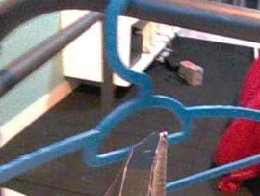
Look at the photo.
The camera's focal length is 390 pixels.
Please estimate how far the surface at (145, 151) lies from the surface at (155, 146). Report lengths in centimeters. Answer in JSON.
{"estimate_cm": 0.5}
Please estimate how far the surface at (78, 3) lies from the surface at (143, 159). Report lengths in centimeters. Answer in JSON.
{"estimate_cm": 15.3}
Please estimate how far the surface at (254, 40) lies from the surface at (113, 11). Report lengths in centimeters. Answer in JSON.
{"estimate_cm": 7.7}
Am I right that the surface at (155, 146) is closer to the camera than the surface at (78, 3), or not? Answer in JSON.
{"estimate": true}
